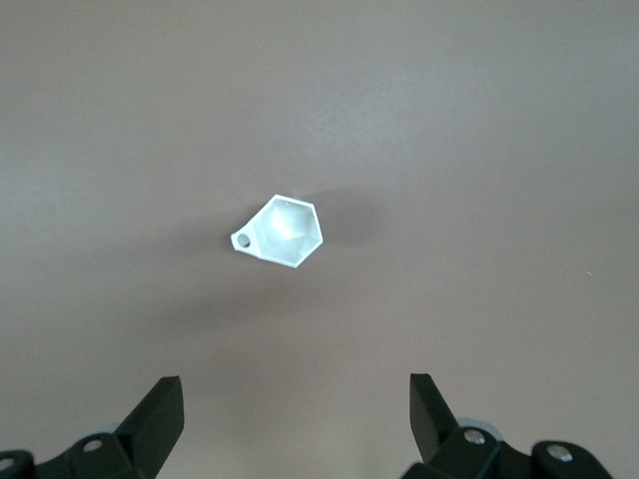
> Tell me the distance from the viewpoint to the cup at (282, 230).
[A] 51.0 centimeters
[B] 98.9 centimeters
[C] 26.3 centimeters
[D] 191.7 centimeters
[A] 51.0 centimeters
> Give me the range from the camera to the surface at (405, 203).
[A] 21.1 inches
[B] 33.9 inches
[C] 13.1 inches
[A] 21.1 inches
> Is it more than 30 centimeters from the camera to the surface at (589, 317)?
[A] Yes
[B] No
[A] Yes
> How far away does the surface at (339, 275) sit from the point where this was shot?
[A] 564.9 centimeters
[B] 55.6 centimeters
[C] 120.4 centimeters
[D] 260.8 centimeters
[B] 55.6 centimeters
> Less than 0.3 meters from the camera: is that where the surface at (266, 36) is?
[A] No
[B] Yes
[A] No
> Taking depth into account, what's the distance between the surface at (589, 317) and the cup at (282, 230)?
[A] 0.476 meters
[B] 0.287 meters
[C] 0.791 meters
[A] 0.476 meters
